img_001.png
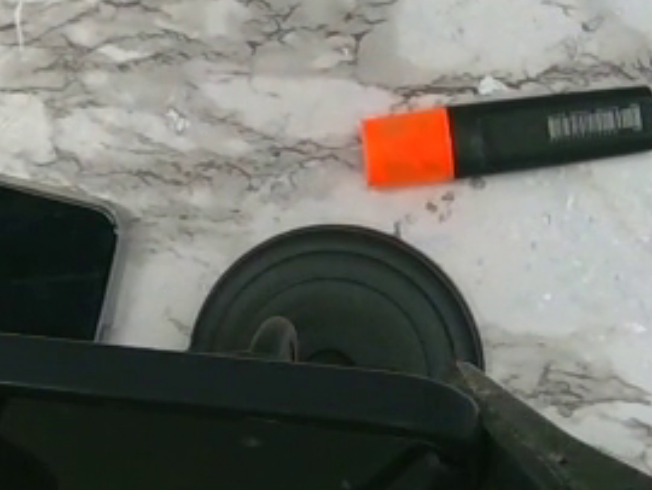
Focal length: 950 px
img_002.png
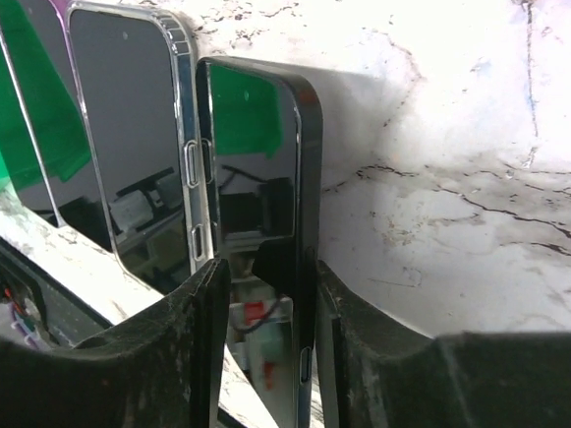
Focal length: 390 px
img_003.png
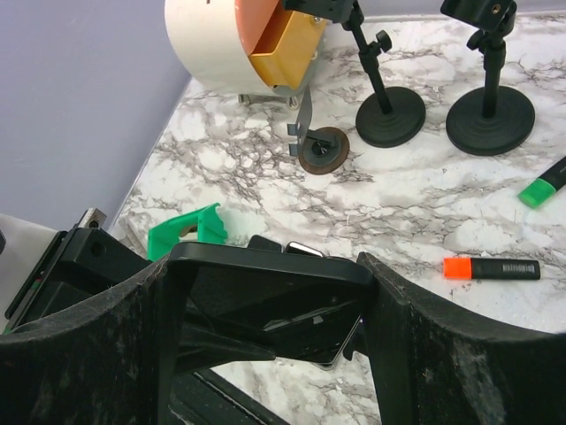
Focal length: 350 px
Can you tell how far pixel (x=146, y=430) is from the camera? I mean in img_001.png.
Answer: approx. 4.4 inches
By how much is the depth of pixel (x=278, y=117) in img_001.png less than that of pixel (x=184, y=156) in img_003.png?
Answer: 15.8 inches
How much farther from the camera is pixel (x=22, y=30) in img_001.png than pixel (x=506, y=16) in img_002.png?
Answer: 11.9 inches
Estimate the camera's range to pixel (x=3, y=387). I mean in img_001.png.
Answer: approx. 4.2 inches
